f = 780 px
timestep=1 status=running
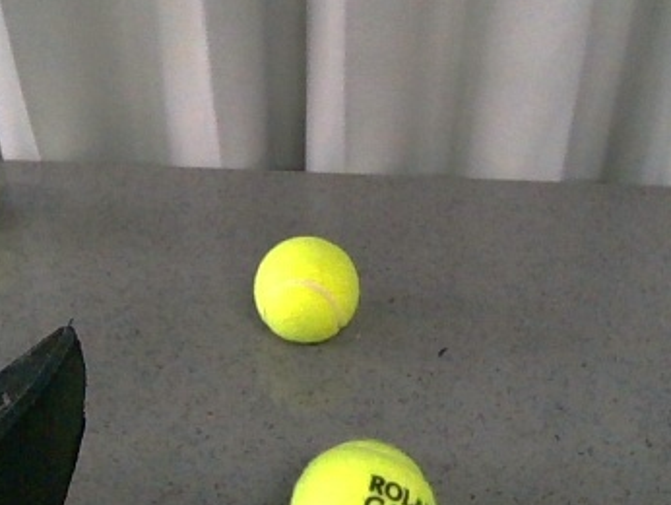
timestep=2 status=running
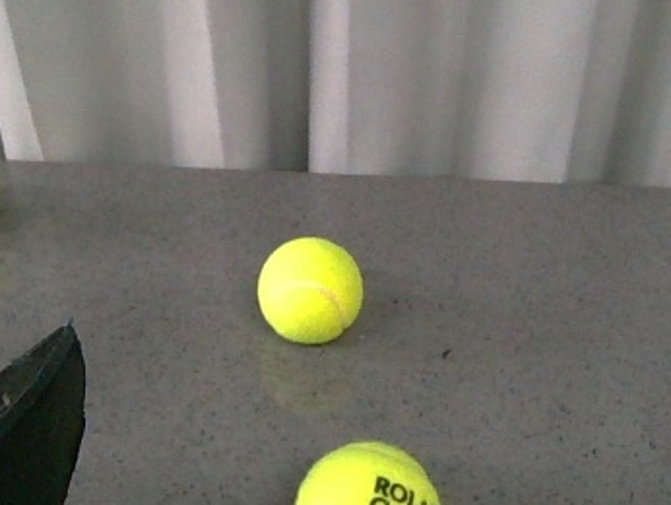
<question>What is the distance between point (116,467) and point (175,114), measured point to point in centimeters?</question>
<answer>36.1 cm</answer>
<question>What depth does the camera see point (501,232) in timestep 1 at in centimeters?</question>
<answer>63.5 cm</answer>
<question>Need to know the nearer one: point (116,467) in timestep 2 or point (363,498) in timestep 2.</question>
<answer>point (363,498) in timestep 2</answer>
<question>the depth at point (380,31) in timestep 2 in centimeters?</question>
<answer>62.9 cm</answer>
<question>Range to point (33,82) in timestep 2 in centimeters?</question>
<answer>65.6 cm</answer>
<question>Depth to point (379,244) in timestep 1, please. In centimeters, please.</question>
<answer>61.5 cm</answer>
